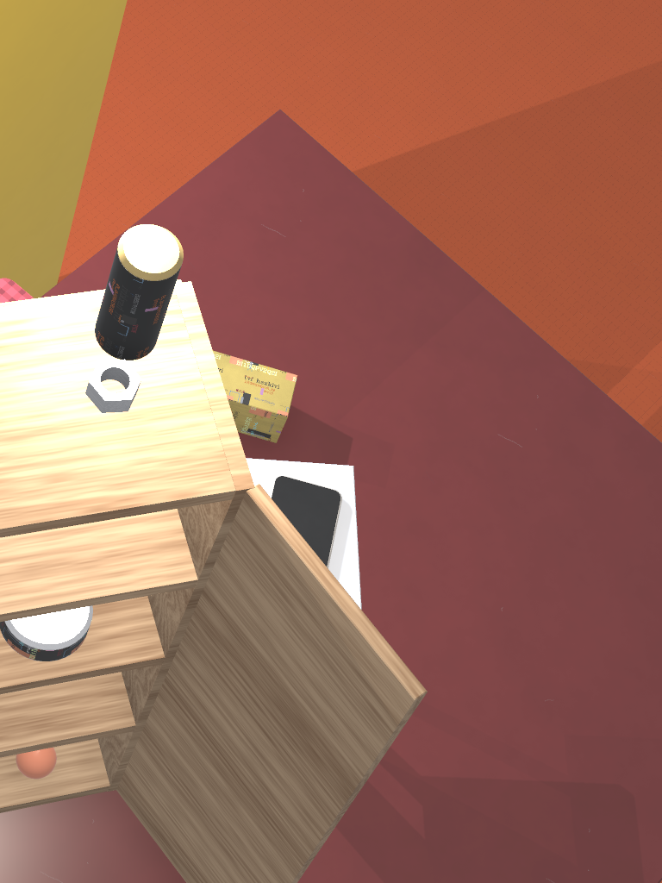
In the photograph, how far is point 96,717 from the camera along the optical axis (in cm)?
239.8

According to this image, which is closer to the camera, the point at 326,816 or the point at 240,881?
the point at 326,816

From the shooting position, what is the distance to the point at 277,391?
2778 millimetres

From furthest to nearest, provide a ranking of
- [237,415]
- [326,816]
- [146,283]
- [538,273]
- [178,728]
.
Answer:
[538,273] > [237,415] > [178,728] > [326,816] > [146,283]

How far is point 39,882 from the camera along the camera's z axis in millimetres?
2500

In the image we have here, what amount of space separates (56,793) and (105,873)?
0.098 m

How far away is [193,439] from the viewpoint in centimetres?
197.9

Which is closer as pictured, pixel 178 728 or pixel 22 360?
pixel 22 360

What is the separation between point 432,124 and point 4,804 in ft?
6.297

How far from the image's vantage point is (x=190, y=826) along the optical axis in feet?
8.009

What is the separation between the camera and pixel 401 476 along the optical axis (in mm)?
2839

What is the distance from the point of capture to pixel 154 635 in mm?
2266

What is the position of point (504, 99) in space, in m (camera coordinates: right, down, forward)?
(0.304, -0.598, 4.176)

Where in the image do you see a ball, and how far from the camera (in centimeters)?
(37, 762), 250.2 centimeters

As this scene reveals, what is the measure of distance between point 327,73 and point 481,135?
0.285m

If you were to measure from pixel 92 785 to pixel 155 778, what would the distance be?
0.395 feet

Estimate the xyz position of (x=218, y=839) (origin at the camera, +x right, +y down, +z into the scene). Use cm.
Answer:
(-11.3, 39.9, 239.8)

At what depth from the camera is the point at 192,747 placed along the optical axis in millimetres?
2333
